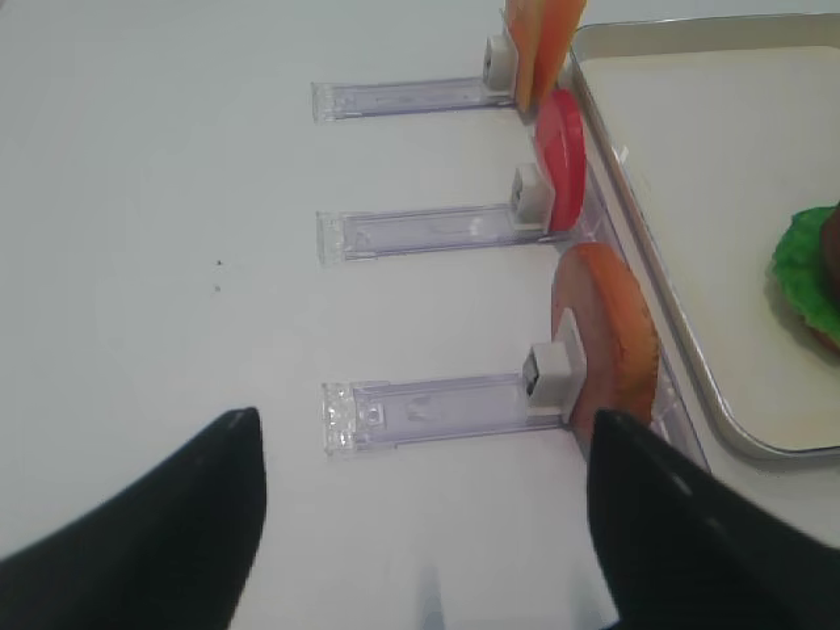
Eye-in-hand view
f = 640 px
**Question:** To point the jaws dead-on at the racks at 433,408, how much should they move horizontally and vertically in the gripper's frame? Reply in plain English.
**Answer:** The alignment correction needed for the racks at 433,408 in gripper coordinates is 0.008 m to the right and 0.117 m down.

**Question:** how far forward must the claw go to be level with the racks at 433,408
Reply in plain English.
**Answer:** Along the tool axis, the racks at 433,408 sit beyond the tool tip by 0.194 m.

